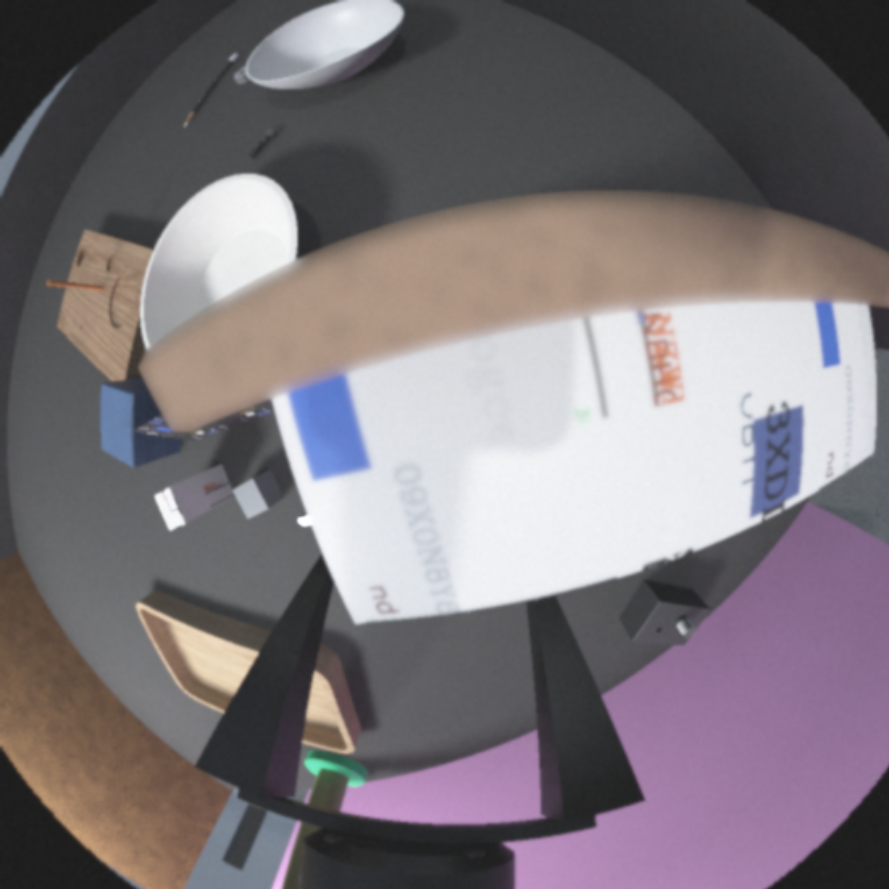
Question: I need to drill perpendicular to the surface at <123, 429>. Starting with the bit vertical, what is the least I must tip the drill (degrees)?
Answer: 1°

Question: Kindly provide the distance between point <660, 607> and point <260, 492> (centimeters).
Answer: 28.2 cm

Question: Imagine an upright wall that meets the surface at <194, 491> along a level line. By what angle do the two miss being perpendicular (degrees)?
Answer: 90°

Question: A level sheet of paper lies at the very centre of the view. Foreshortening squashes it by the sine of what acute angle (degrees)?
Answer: 78°

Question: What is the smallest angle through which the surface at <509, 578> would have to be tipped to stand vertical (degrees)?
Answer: 90°

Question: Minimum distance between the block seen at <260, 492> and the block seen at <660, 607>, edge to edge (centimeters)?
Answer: 27.0 cm

